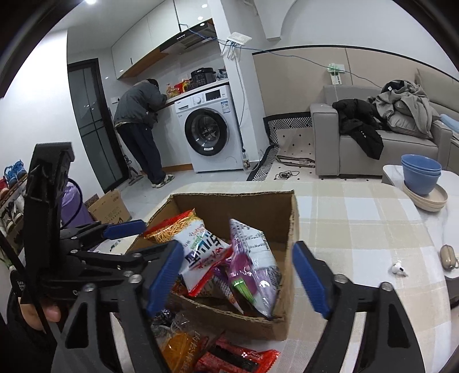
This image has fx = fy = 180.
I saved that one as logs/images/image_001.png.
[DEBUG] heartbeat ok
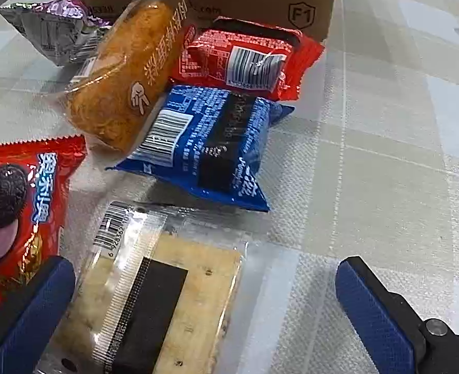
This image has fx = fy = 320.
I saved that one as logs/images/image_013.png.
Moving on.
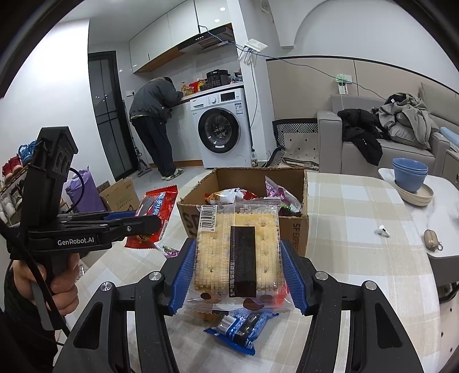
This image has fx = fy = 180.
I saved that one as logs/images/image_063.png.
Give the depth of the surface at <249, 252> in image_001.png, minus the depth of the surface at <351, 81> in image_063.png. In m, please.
-1.255

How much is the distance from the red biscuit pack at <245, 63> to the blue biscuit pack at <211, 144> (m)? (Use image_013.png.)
0.063

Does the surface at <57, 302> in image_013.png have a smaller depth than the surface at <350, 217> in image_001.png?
Yes.

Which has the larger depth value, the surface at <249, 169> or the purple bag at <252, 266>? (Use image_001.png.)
surface at <249, 169>

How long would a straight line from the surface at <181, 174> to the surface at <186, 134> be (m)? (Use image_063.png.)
0.566

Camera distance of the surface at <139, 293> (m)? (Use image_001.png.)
0.066

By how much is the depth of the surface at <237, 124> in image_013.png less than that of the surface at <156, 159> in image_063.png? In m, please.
1.979

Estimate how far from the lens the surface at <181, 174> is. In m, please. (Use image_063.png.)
2.407

